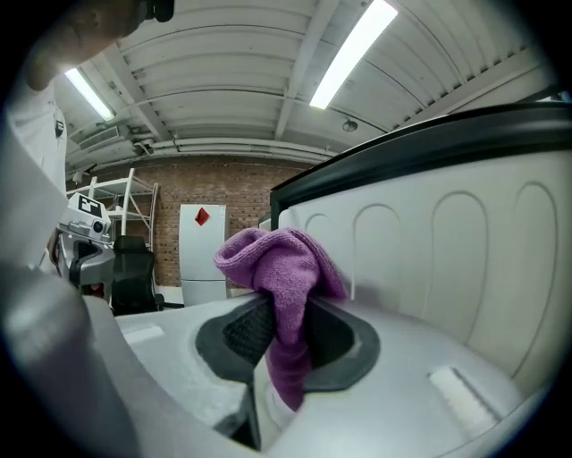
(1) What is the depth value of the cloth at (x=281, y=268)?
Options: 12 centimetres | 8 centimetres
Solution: 8 centimetres
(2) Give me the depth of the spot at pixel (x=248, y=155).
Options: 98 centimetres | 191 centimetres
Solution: 191 centimetres
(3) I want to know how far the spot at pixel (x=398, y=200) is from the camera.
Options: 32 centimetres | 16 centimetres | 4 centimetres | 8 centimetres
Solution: 8 centimetres
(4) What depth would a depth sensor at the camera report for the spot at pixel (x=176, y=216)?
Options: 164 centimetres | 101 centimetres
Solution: 164 centimetres
